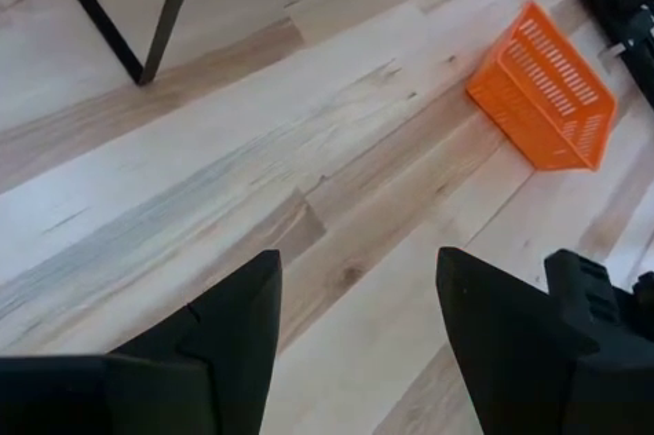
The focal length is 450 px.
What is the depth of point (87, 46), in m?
0.285
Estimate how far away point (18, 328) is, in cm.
23.3
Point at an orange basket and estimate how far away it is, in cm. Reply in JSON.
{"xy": [532, 72], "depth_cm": 49.5}
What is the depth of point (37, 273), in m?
0.243
